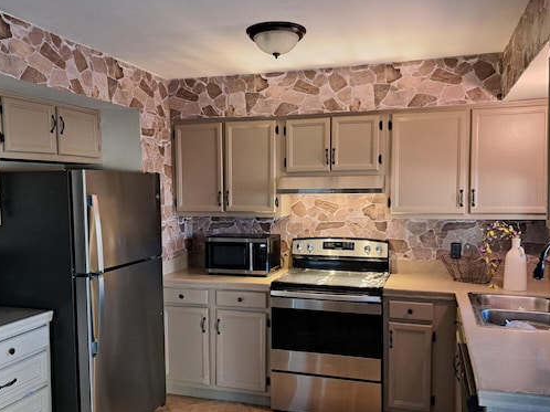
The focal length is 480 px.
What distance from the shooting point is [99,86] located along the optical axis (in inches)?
121

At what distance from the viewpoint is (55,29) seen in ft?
8.63

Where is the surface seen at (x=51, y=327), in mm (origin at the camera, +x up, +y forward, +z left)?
(-672, 2640, 1237)

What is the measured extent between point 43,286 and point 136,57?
1569 millimetres

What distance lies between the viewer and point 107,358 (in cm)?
273

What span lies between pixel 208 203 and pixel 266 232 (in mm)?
545

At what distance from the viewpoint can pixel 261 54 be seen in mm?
3156

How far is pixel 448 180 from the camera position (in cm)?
325

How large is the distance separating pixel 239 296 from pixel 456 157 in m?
1.75

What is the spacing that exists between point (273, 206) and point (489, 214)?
1.48 meters

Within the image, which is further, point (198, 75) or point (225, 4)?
point (198, 75)

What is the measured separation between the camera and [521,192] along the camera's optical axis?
3.13m

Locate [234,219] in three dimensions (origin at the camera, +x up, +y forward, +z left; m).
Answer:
(-0.11, 4.00, 0.34)

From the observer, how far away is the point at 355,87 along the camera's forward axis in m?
3.47

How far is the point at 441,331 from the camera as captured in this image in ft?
9.75

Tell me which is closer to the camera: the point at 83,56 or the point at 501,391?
the point at 501,391

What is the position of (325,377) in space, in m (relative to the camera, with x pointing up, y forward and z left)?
(-1.13, 3.17, -0.33)

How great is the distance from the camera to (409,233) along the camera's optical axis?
3.60m

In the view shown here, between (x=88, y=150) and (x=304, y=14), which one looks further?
(x=88, y=150)

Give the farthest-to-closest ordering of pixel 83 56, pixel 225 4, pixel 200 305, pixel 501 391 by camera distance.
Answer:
pixel 200 305 > pixel 83 56 > pixel 225 4 > pixel 501 391

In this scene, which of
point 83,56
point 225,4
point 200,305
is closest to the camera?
point 225,4

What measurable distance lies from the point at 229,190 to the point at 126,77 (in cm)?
108

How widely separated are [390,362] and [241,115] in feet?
6.80
